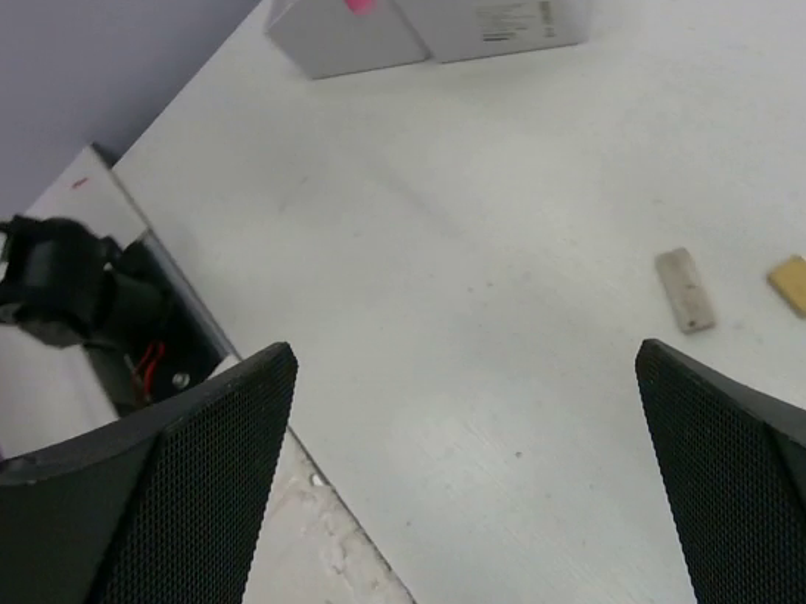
How much reach is still needed along the approach axis to get level with the white compartment containers @ (475, 5), in m?

0.368

L/R offset to the white compartment containers @ (475, 5) from the tips, in m?

right by 0.004

